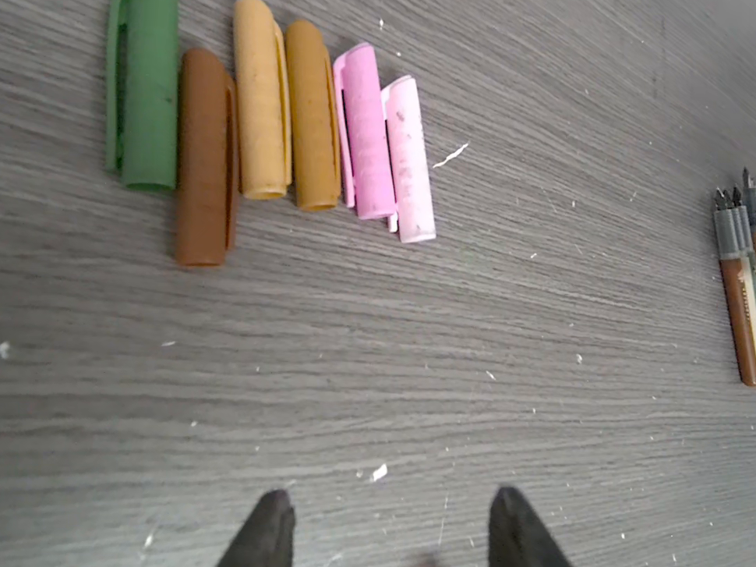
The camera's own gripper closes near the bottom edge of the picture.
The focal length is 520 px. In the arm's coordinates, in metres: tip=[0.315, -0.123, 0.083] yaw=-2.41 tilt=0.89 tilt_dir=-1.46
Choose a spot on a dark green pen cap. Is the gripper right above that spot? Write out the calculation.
Dark green pen cap: pixel (143, 12)
Where the gripper would land: (234, 459)
Offset right in the image ≈ -0.039 m
Offset up in the image ≈ 0.114 m
Image right, in the arm's axes = (cos(yaw), sin(yaw)) = (cos(-2.41), sin(-2.41)) = (-0.744, -0.668)
Image up, in the arm's axes = (-sin(yaw), cos(yaw)) = (0.668, -0.744)
Move = offset right · image right + offset up · image up = -0.039 · (-0.744, -0.668) + 0.114 · (0.668, -0.744) = (0.105, -0.059) m
Goal = tip + move = (0.315, -0.123) + (0.105, -0.059) = (0.420, -0.182) m
Distance to move = √(0.105² + (-0.059)²) = 0.120 m
Lined up (within 0.02 m)? 0.120 ≥ 0.02, so no
